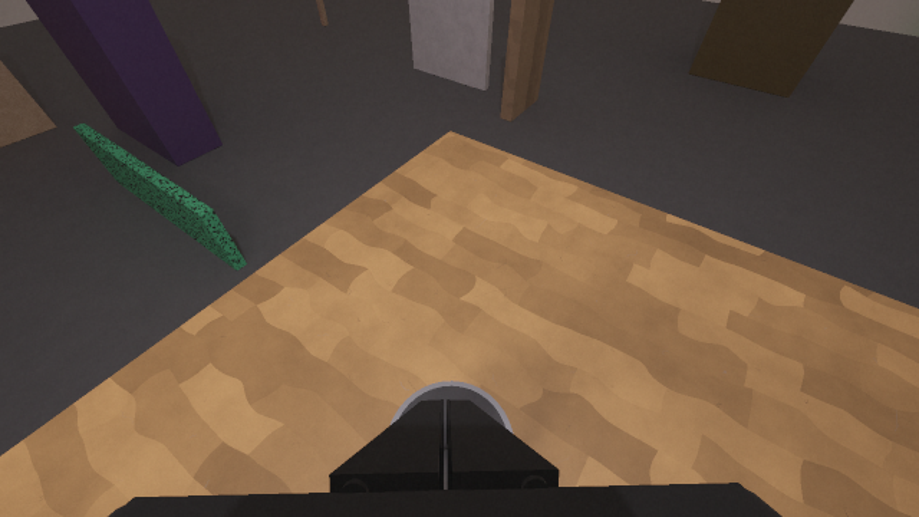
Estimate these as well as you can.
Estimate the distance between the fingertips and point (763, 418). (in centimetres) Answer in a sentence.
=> The gap from the gripper tips to point (763, 418) is around 31.1 centimeters.
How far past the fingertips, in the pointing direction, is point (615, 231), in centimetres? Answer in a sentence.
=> For the fingertips to be even with point (615, 231), the arm must advance 31.5 centimeters.
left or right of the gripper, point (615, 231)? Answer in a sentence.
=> The lateral correction needed for point (615, 231) is to the right.
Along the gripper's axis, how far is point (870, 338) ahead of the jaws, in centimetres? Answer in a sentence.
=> Projected onto the approach axis, the distance from the fingertips to point (870, 338) comes to 21.1 centimeters.
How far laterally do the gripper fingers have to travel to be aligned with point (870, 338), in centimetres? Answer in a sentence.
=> Measured left/right from the fingertips, point (870, 338) sits 39.0 centimeters to the right.
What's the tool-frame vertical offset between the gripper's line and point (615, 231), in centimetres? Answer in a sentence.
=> The up/down offset of point (615, 231) from the tool axis, in the tool frame, is 6.2 centimeters up.
